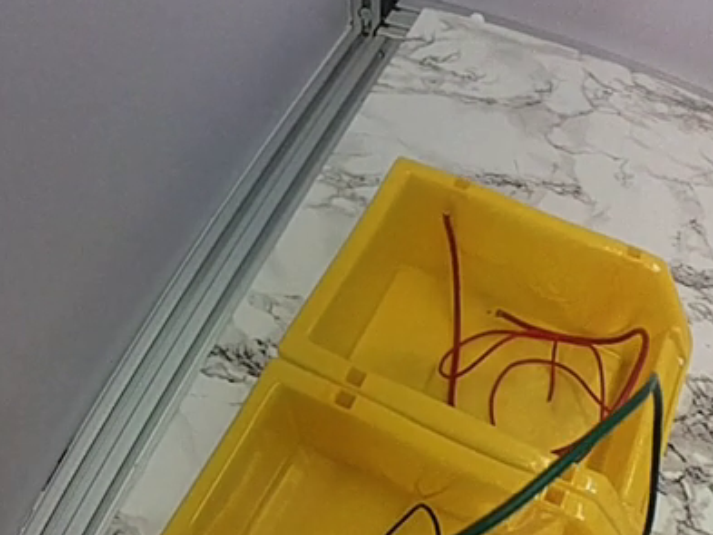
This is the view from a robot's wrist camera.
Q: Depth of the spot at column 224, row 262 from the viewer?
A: ~40 cm.
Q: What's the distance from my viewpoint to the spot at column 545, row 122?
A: ~42 cm.
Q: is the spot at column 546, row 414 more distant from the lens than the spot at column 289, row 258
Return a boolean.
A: False
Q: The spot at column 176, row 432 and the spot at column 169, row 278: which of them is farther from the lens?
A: The spot at column 169, row 278.
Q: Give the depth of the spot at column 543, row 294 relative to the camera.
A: ~31 cm.
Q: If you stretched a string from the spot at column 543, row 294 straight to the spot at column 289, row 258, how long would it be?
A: ~15 cm.
